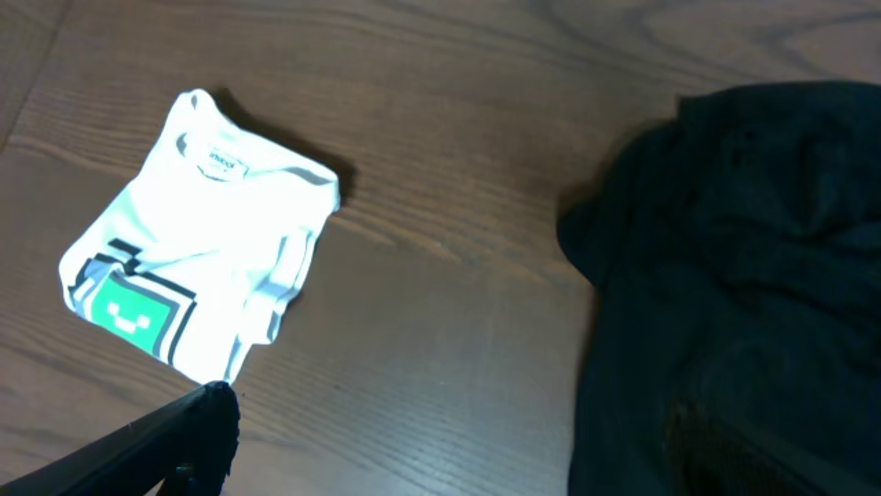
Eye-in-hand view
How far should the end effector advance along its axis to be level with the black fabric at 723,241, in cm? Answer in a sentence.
The fingertips would draw level with the black fabric at 723,241 after a forward move of 23.8 centimeters.

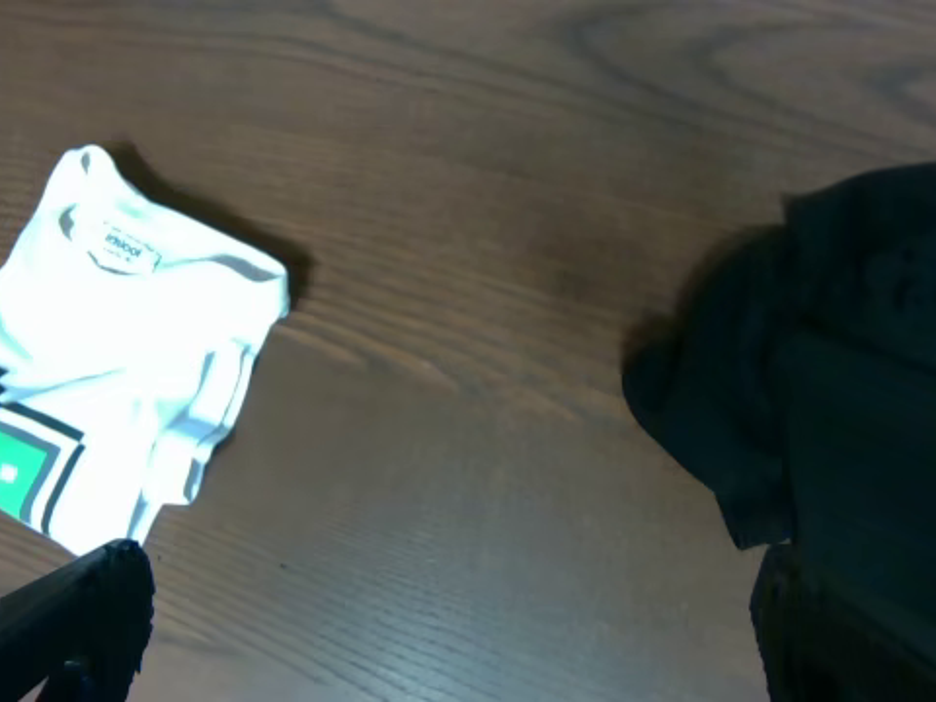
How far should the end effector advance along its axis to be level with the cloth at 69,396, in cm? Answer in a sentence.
The fingertips would draw level with the cloth at 69,396 after a forward move of 24.7 centimeters.

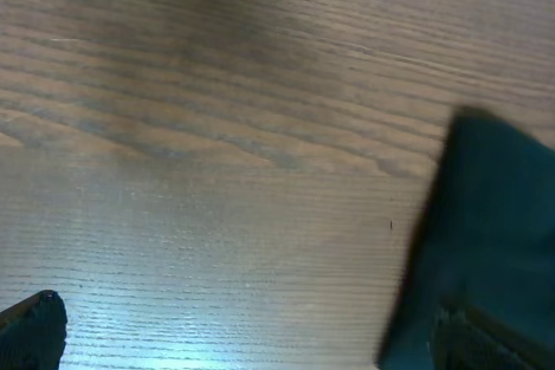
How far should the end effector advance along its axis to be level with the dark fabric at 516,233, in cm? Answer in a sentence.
The fingertips would draw level with the dark fabric at 516,233 after a forward move of 18.4 centimeters.

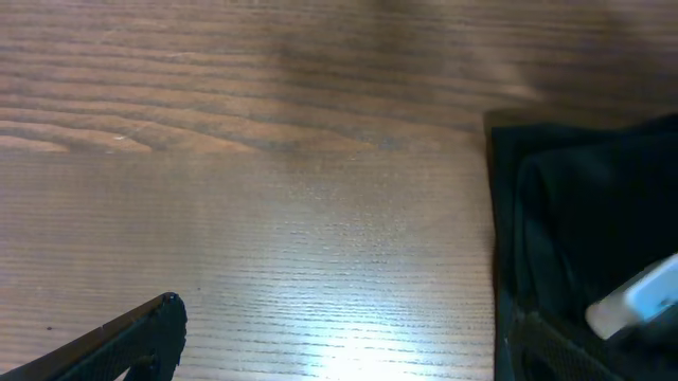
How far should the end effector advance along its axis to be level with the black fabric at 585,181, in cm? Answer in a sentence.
The fingertips would draw level with the black fabric at 585,181 after a forward move of 15.2 centimeters.

